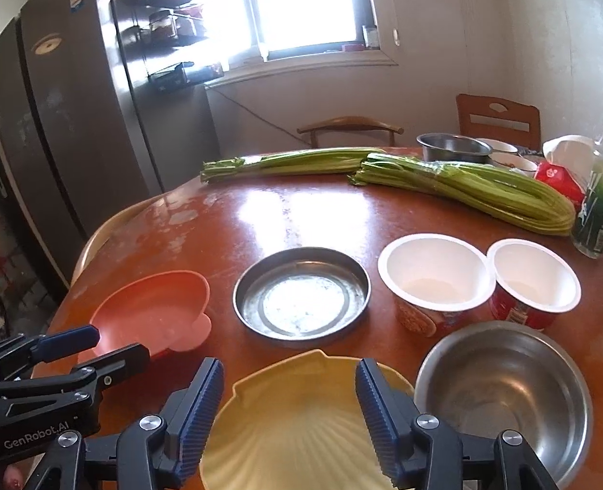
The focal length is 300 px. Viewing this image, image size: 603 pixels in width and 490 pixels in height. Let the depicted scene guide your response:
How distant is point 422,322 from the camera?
22.9 cm

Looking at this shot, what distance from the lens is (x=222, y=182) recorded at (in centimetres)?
66.2

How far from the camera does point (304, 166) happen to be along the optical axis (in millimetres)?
610

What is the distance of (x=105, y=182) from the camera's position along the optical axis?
907mm

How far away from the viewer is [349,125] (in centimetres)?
128.8

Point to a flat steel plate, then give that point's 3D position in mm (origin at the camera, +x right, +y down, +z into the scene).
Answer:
[301,293], at (0, 51, 312)

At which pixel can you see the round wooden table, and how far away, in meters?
(298, 217), 0.463 meters

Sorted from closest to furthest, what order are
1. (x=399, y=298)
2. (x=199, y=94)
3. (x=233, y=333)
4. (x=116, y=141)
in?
(x=399, y=298)
(x=233, y=333)
(x=116, y=141)
(x=199, y=94)

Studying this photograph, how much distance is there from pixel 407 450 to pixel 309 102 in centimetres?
145.0

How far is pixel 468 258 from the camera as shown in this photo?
0.842ft

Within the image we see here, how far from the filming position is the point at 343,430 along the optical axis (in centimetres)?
17.8

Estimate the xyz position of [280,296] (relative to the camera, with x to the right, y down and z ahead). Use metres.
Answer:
(-0.023, 0.055, 0.312)

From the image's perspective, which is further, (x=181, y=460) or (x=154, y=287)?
(x=154, y=287)

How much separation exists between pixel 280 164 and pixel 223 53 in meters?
1.078

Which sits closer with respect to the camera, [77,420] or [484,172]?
[77,420]

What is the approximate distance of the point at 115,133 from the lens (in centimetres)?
79.7

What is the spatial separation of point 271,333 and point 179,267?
0.197 meters

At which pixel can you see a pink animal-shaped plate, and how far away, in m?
(153,309), 0.314 m

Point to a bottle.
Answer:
(599, 208)

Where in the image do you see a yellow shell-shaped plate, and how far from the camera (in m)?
[303, 449], 0.169 m

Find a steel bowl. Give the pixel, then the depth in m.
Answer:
[503,393], 0.174 m

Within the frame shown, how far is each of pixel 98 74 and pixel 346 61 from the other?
101.7 cm

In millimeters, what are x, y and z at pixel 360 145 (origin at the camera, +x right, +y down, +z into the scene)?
(282, -484, 1359)
